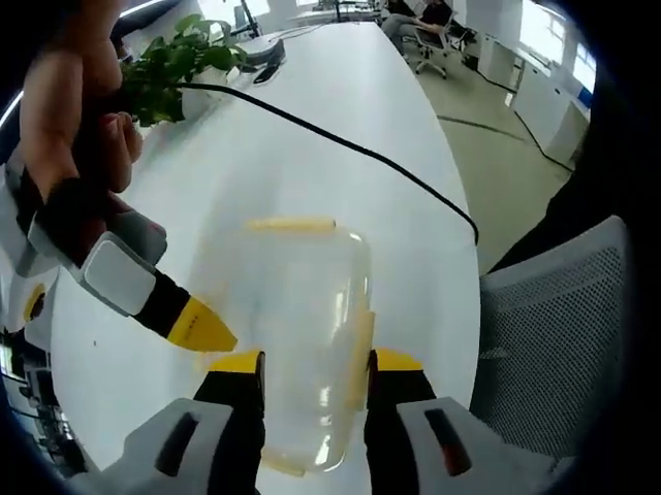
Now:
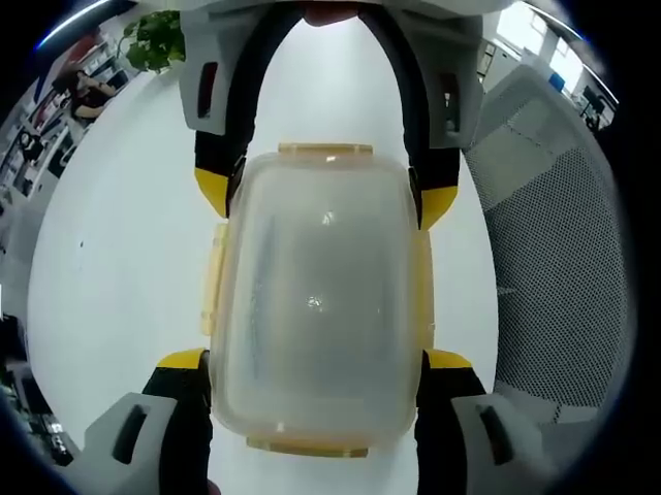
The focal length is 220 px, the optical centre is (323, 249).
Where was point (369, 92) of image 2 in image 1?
[372, 228]
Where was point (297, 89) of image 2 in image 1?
[275, 220]
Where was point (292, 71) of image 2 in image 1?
[276, 170]
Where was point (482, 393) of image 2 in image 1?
on the gripper
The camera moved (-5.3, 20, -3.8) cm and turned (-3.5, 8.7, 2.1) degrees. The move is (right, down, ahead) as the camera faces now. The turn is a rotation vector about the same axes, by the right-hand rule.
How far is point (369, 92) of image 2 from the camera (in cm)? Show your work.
Same point in image 1: (372, 228)
Lens distortion: too large to triangulate
Estimated depth ≈ 26.1 cm
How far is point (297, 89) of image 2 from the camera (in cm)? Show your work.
Same point in image 1: (275, 220)
Lens distortion: too large to triangulate
Estimated depth ≈ 26.7 cm
